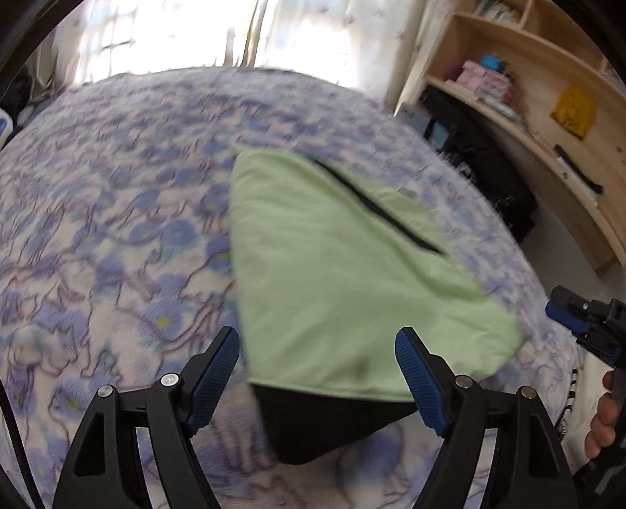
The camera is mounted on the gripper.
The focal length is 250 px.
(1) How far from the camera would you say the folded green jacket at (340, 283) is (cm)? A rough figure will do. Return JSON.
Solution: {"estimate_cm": 19}
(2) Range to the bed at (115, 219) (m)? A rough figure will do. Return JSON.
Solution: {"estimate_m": 0.23}
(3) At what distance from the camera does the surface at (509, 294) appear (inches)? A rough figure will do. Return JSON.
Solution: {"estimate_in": 13}
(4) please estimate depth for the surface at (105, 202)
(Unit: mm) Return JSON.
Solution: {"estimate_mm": 243}
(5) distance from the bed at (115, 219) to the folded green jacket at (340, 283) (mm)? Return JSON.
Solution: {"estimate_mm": 277}
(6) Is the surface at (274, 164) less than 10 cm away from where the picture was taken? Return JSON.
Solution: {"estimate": false}
